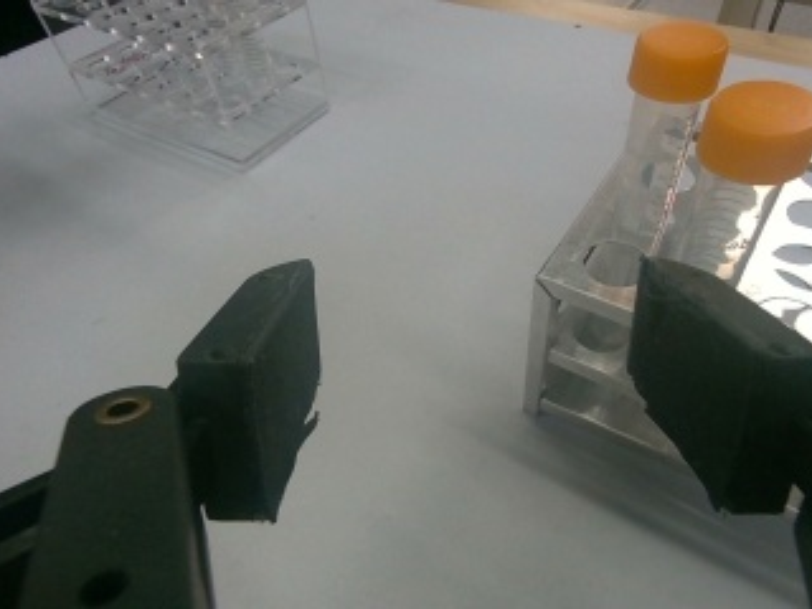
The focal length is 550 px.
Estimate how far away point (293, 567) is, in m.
0.177
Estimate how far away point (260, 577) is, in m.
0.175
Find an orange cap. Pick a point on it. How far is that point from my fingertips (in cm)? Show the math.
Where the fingertips would meet: pixel (479, 336), depth: about 11.2 cm
Orange cap: pixel (681, 49), depth: about 12.5 cm
Ahead = object depth - fingertip depth = 12.5 - 11.2 = 1.3 cm
Right of the fingertips: about 4.7 cm
Down from the fingertips: about -6.5 cm
Distance = sqrt(ahead^2 + right^2 + down^2) = sqrt(1.3^2 + 4.7^2 + (-6.5)^2) = 8.1 cm
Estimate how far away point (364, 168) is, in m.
0.321
